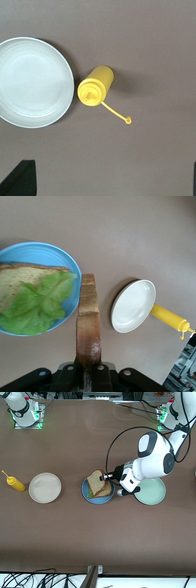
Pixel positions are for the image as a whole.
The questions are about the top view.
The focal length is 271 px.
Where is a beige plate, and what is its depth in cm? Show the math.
Position in the image: (26, 82)
Edges: (27, 37), (27, 128)
Apparent size = 128 - 37 = 91 px
Physical size: about 19.8 cm
Depth = focal length * physical size / apparent size = 271 * 19.8 / 91 = 59.0 cm
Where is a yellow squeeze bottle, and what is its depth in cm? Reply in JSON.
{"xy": [95, 86], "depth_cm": 43.0}
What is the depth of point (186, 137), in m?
0.606
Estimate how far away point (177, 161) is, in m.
0.618
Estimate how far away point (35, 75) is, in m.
0.584
